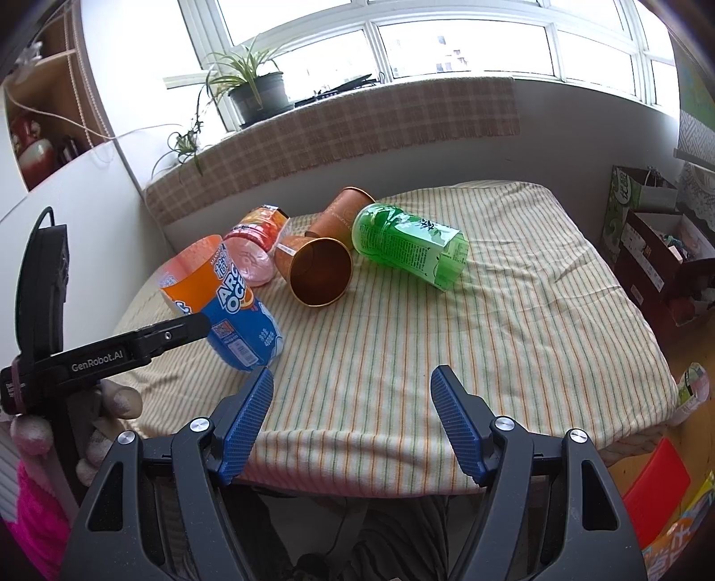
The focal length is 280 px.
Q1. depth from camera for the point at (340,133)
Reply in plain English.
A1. Close to 0.473 meters.

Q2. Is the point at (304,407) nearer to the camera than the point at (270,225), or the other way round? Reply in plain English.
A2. The point at (304,407) is closer.

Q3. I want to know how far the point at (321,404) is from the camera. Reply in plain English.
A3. About 0.212 meters from the camera.

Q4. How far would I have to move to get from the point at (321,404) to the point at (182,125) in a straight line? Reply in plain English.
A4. Just about 1.009 meters.

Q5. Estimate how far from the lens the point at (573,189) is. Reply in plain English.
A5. The point at (573,189) sits about 0.457 meters away.

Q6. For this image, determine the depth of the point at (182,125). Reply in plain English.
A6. Close to 0.687 meters.

